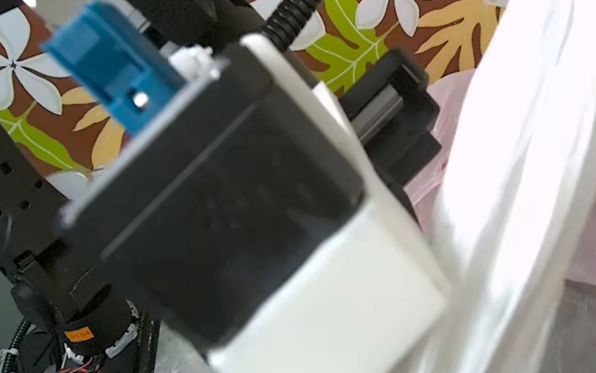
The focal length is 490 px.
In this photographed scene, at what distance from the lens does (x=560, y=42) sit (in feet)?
0.240

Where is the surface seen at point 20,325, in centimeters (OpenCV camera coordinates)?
(-28.4, 13.5, 57.1)

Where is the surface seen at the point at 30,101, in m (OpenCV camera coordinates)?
(-0.349, -0.107, 0.721)

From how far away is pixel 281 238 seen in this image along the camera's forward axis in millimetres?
62

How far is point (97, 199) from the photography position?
65 millimetres

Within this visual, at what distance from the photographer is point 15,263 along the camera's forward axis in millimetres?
441

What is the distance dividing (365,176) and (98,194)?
0.033 metres

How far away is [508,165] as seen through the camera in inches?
2.95

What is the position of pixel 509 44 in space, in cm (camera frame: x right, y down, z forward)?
(3.6, -2.2, 7.9)

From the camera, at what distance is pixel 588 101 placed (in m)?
0.071

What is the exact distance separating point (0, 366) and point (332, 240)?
24.14 inches

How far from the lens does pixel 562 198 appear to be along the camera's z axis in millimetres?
72

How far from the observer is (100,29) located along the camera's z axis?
0.083 metres

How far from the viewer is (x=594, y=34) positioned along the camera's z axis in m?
0.071

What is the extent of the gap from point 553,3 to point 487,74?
1.5cm
